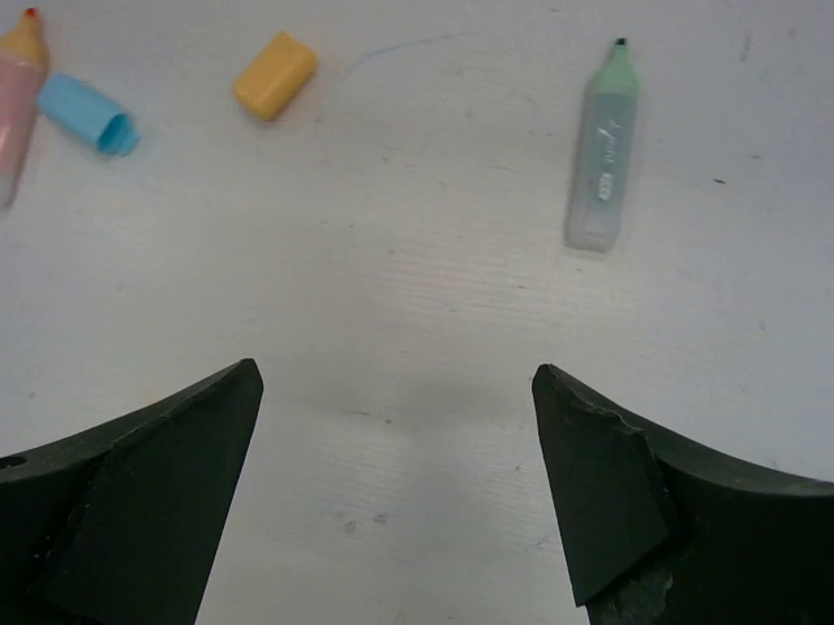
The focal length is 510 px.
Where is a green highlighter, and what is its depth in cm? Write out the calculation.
Pixel: (594, 214)
Endpoints: (590, 248), (620, 40)
Apparent span = √((620 − 590)² + (248 − 40)²) = 210 px
True span ≈ 10.4 cm
Depth = focal length × true span / apparent span = 510 × 10.4 / 210 = 25.3 cm
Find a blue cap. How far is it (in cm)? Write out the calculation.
Pixel: (71, 103)
Endpoints: (76, 134), (103, 95)
Apparent span = √((103 − 76)² + (134 − 95)²) = 47 px
True span ≈ 2.3 cm
Depth = focal length × true span / apparent span = 510 × 2.3 / 47 = 25.0 cm
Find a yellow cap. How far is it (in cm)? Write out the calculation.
Pixel: (284, 64)
Endpoints: (246, 108), (302, 45)
Apparent span = √((302 − 246)² + (108 − 45)²) = 84 px
True span ≈ 4.1 cm
Depth = focal length × true span / apparent span = 510 × 4.1 / 84 = 24.9 cm
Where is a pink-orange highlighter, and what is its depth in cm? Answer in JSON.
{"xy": [24, 52], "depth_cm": 25.5}
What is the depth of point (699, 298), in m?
0.248
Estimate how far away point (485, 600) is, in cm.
24.6
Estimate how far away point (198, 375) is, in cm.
25.6
